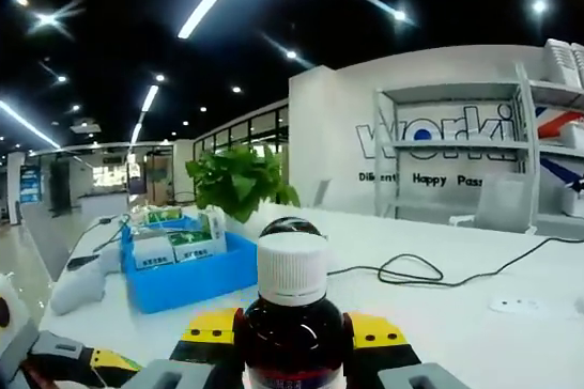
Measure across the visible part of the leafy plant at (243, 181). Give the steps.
Actual size ≈ 26.8 cm
Opposite edges: (196, 196), (280, 170)
Apparent size = √((280 − 196)² + (196 − 170)²) = 88 px
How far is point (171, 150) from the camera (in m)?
5.756
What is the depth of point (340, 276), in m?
0.419
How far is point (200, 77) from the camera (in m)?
3.267
